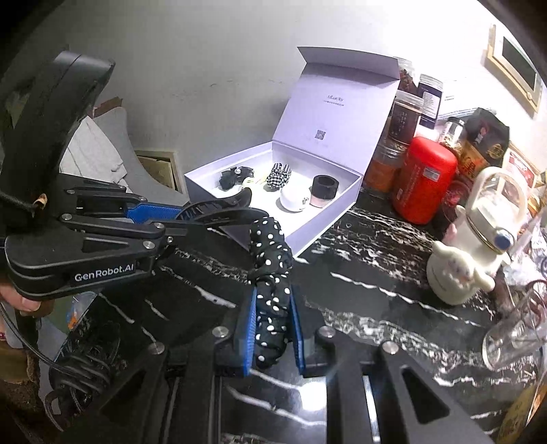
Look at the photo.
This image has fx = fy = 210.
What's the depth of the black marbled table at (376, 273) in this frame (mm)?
From the viewpoint of this photo, the black marbled table at (376, 273) is 263 millimetres away.
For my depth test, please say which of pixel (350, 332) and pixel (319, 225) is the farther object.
Of the pair pixel (350, 332) and pixel (319, 225), the one farther out is pixel (319, 225).
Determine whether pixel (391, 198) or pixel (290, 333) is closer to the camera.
Between pixel (391, 198) and pixel (290, 333), the one that comes first in depth is pixel (290, 333).
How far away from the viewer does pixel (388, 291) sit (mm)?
From where the picture was taken, pixel (388, 291) is about 243 millimetres away.
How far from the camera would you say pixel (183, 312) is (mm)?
From the lens, pixel (183, 312) is about 220 millimetres away.
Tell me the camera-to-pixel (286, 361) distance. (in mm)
Along the camera's viewing axis, pixel (286, 361) is 185 millimetres out.
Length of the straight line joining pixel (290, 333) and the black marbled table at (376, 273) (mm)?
The segment joining pixel (290, 333) and the black marbled table at (376, 273) has a length of 214 millimetres.
